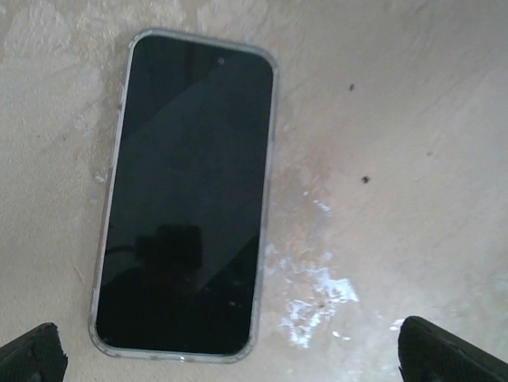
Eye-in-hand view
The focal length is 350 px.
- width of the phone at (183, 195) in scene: 74 millimetres
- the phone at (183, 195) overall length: 153 millimetres
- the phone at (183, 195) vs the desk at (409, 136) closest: the phone
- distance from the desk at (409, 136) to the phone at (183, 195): 137 millimetres
